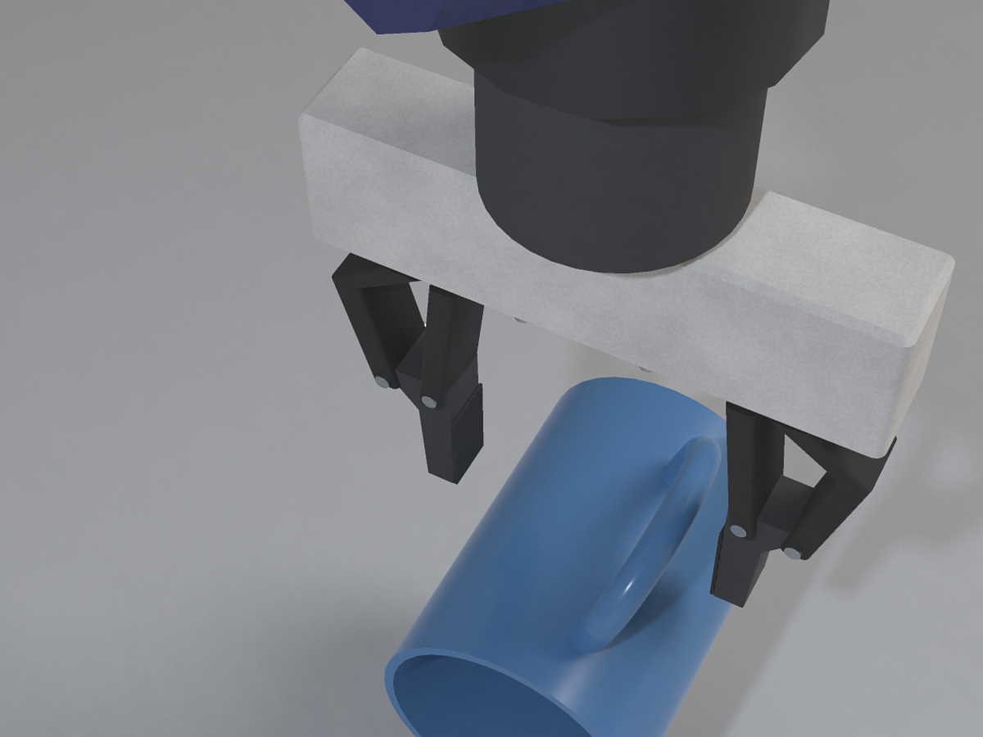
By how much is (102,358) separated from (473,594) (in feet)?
1.065

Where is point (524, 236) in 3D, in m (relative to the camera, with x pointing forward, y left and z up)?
(0.392, -0.007, 0.029)

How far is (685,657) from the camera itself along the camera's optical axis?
0.518 m

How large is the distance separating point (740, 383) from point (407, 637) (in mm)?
149

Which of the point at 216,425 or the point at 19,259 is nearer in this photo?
the point at 216,425

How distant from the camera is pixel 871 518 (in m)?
0.696

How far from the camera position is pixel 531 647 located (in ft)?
1.611

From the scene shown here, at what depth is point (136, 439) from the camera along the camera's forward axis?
0.736 m

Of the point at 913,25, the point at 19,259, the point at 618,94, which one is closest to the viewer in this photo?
the point at 618,94

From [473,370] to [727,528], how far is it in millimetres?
84

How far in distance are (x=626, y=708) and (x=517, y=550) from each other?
5.5 cm

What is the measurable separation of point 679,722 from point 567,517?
0.130 m

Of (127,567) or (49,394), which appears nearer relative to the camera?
(127,567)

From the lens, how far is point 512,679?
568 mm

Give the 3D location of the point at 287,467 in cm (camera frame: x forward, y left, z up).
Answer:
(72.1, 8.2, -4.0)

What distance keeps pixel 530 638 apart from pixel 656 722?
4.7cm

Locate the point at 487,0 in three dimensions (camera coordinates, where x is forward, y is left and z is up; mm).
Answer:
(292, 1, 60)

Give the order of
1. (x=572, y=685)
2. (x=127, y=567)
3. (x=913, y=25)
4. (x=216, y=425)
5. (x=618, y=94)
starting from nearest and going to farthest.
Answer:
(x=618, y=94) → (x=572, y=685) → (x=127, y=567) → (x=216, y=425) → (x=913, y=25)

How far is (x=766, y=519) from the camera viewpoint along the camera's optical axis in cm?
46.4

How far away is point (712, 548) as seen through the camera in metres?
0.529

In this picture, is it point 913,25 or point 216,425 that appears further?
point 913,25

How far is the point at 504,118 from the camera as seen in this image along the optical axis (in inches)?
14.64

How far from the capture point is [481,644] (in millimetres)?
493
